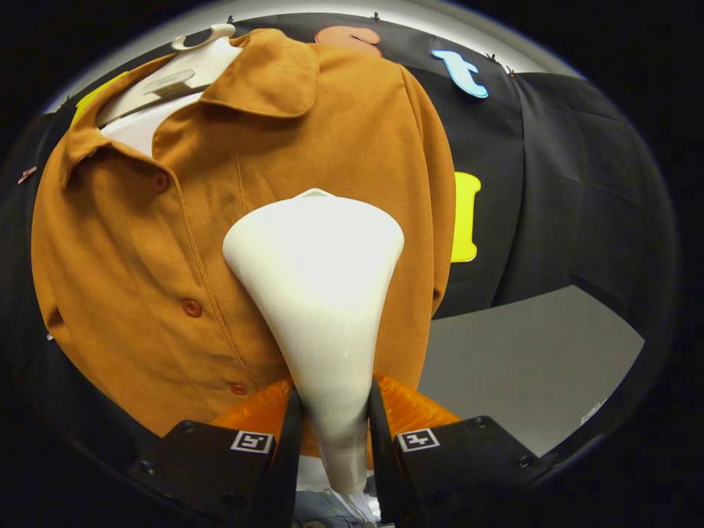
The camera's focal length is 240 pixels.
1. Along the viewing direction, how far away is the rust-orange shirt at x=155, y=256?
11.3 centimetres
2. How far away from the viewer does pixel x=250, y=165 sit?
11.6 centimetres
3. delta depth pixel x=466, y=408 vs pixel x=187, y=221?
7.6 centimetres
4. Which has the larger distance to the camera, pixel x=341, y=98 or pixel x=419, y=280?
pixel x=419, y=280
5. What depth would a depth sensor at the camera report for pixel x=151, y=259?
11.3 centimetres
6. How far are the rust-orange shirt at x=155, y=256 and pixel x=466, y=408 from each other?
31.8 centimetres
